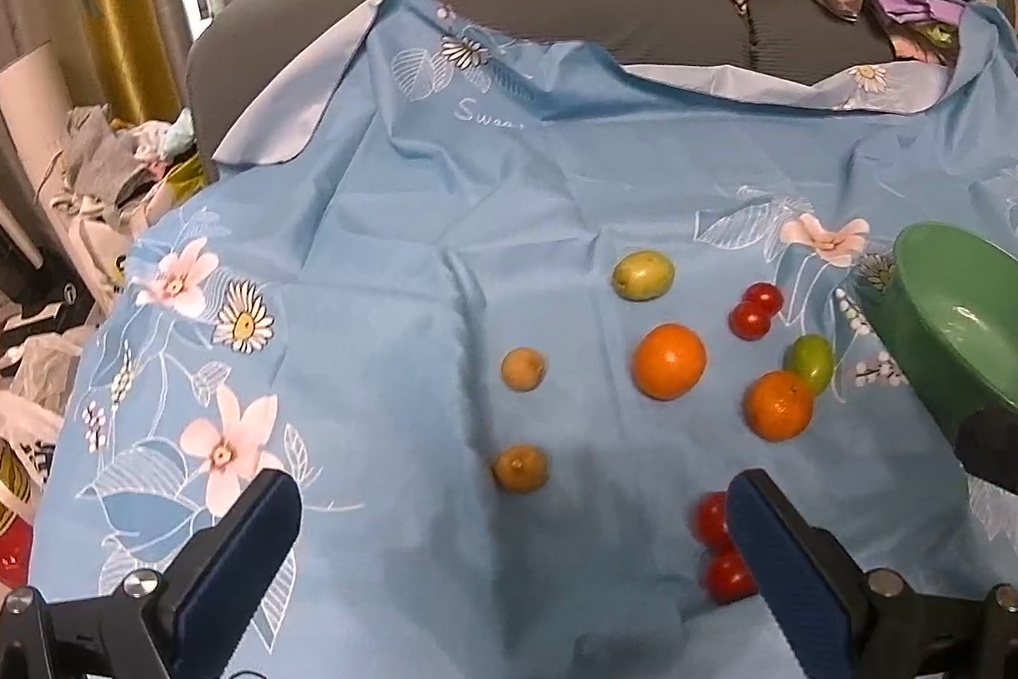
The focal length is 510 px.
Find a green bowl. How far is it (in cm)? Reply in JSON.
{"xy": [960, 315], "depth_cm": 32.8}
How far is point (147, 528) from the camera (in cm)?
23.7
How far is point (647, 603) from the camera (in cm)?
20.1
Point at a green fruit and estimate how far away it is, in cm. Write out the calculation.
Pixel: (644, 274)
Edge pixels: (611, 275), (674, 275)
Size in the image = 674 - 611 = 63 px
Real size ~ 4.6 cm
Distance = focal length * real size / size in the image = 510 * 4.6 / 63 = 37.2 cm
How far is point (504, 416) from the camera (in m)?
0.305
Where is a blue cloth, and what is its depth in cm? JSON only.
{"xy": [325, 315], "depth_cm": 34.5}
